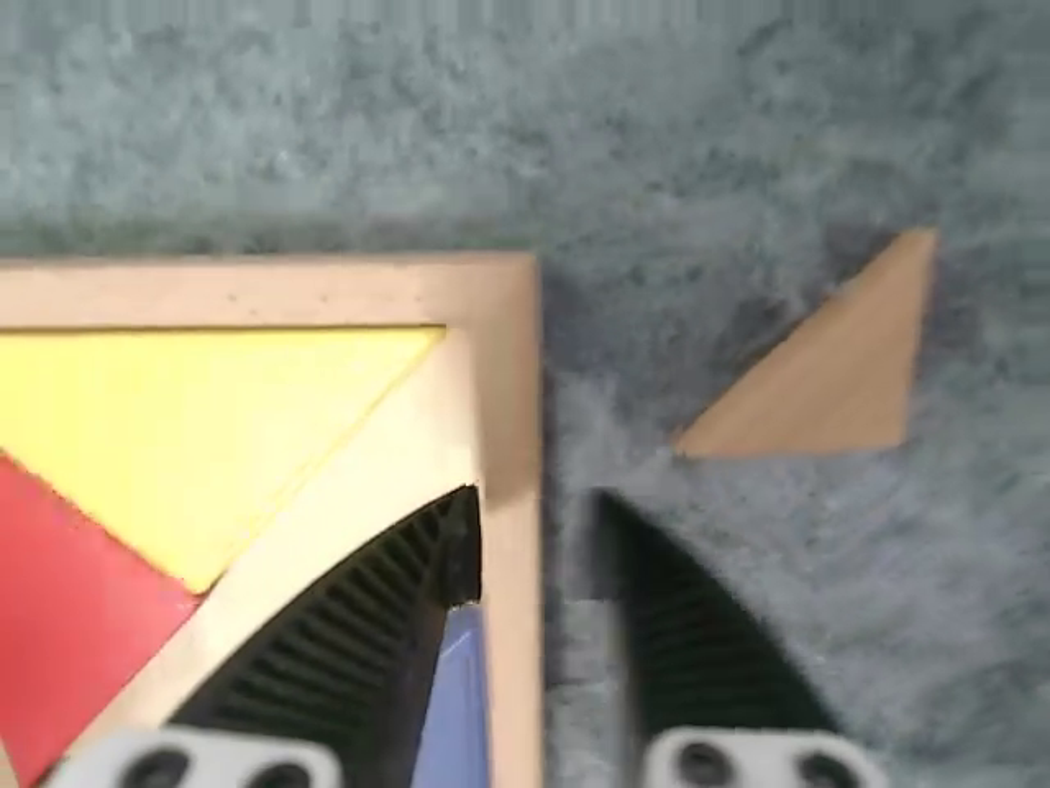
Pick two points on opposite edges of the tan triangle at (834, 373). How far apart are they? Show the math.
Actual size ≈ 2.5 cm
Edges: (795, 329), (898, 444)
Apparent size = sqrt((898 - 795)^2 + (444 - 329)^2) = 154 px
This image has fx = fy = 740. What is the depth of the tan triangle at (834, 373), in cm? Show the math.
Depth = focal length * actual size / apparent size = 740 * 2.5 / 154 = 12.0 cm
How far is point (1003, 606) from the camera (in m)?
0.139
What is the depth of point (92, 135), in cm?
11.8
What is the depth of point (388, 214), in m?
0.120
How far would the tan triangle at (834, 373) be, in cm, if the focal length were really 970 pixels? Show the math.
Depth = focal length * actual size / apparent size = 970 * 2.5 / 154 = 15.7 cm
